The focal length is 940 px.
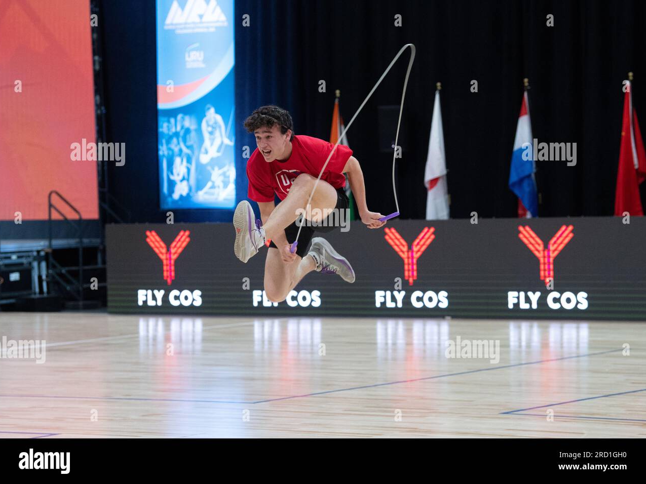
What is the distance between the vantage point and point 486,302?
10016 mm

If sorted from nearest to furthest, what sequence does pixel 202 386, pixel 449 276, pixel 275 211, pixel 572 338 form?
pixel 275 211
pixel 202 386
pixel 572 338
pixel 449 276

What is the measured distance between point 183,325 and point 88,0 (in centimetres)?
546

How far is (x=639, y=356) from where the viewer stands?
7337 mm

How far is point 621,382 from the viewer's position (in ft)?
20.2

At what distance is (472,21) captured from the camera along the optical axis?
11758 millimetres

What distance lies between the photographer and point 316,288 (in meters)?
10.5

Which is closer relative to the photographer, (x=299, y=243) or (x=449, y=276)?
(x=299, y=243)

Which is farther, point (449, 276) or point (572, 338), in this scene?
point (449, 276)

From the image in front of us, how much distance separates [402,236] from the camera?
10.2 meters

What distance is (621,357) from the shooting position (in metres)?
7.28

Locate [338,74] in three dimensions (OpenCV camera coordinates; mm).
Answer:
(200, -2208, 12336)

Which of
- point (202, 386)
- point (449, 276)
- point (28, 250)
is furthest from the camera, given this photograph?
point (28, 250)

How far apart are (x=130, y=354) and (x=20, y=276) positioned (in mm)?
4869

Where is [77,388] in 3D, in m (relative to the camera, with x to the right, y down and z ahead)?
(-1.67, 1.00, 6.38)

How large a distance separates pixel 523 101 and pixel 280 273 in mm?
6958

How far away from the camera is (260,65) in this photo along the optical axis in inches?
491

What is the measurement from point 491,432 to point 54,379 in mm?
3462

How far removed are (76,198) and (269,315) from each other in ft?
12.9

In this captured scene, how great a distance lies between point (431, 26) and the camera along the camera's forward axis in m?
11.9

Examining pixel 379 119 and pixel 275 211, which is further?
pixel 379 119

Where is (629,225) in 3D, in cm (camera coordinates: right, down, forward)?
(312, -17, 952)

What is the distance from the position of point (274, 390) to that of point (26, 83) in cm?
845
